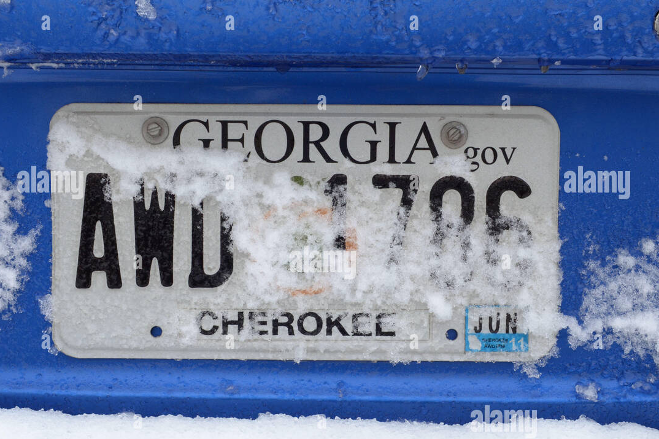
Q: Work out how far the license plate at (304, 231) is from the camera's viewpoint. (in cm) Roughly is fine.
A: 52 centimeters
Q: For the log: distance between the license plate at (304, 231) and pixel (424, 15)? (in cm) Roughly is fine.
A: 14 centimeters
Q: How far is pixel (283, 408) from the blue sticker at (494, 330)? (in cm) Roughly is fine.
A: 14 centimeters
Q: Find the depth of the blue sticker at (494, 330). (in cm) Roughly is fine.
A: 53 centimeters
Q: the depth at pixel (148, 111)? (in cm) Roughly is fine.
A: 52 centimeters
